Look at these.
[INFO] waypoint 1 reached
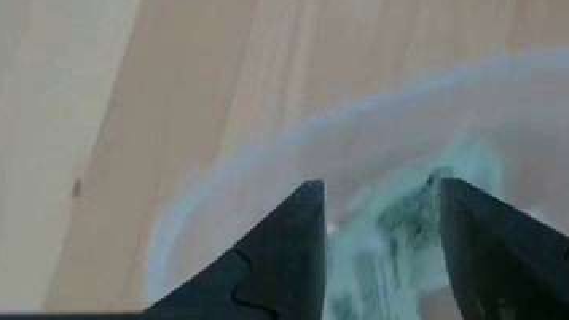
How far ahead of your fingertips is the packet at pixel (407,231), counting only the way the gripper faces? ~1.8 inches
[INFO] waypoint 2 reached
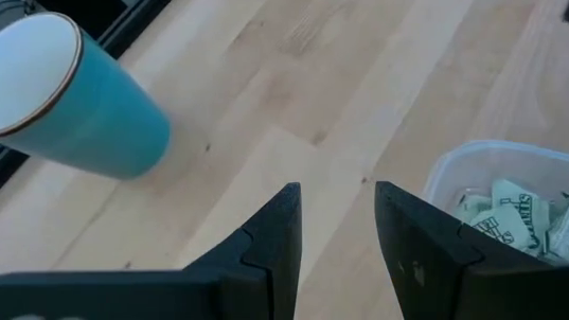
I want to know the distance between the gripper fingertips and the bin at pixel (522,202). ~6.9 inches
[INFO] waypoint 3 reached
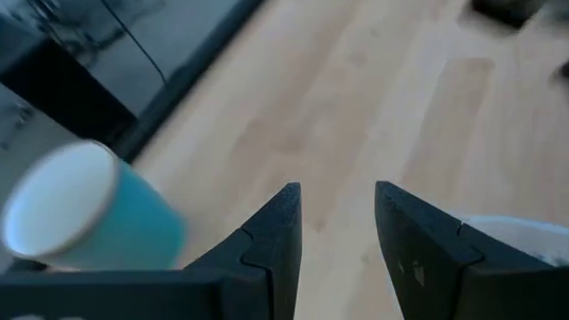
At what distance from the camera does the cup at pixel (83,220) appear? ~9.5 inches
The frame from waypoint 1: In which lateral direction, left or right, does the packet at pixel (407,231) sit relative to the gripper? right
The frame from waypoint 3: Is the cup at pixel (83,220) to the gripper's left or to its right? left
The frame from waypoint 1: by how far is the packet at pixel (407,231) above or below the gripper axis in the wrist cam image down by 1.5 inches
